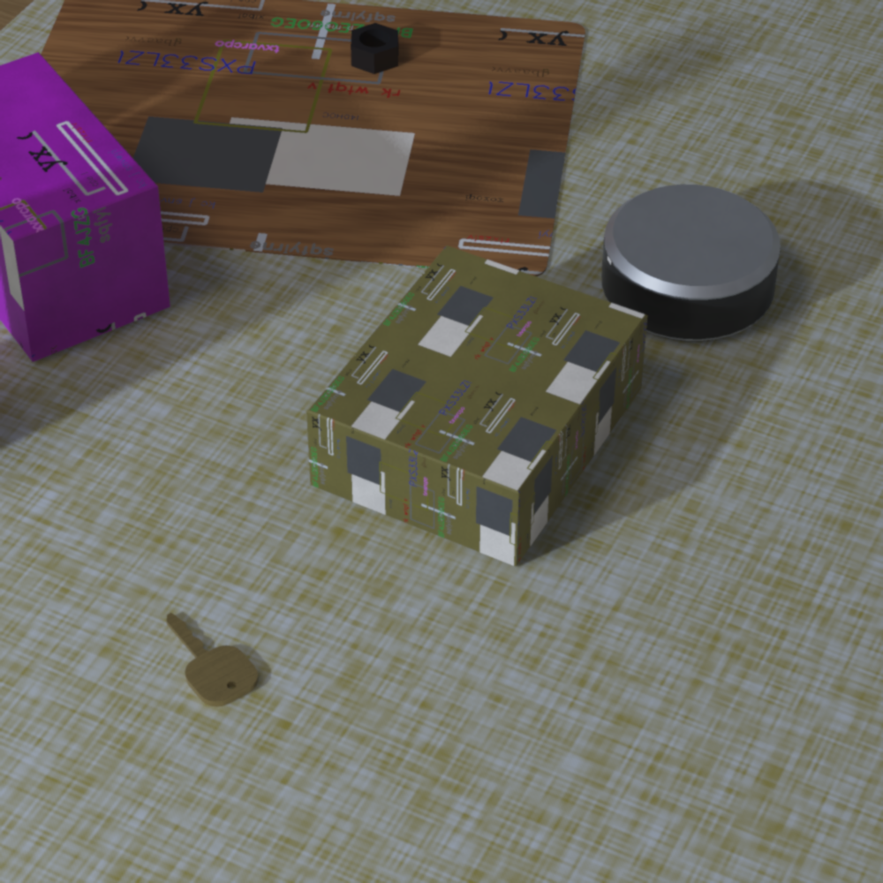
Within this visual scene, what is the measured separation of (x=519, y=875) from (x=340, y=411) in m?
0.229

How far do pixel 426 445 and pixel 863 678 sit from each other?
0.209 meters

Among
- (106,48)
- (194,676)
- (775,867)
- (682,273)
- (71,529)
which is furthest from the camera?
(106,48)

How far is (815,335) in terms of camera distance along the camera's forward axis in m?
1.148

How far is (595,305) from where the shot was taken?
1.092m

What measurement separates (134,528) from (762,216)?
343mm

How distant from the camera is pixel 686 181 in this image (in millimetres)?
1233

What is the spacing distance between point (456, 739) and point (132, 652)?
0.144 m

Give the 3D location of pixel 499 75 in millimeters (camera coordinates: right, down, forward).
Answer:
(32, -199, 1296)

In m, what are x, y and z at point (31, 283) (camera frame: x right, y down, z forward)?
(-0.190, -0.073, 1.100)

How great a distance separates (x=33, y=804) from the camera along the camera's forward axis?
3.111 feet

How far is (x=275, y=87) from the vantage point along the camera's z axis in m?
1.288

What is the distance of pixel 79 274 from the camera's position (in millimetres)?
1113

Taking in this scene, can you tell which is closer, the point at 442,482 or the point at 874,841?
the point at 874,841

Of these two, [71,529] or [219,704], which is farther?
[71,529]

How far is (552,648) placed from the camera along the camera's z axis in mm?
1007

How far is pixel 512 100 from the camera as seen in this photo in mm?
1280

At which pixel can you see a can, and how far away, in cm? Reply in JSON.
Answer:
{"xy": [691, 261], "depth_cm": 113.3}
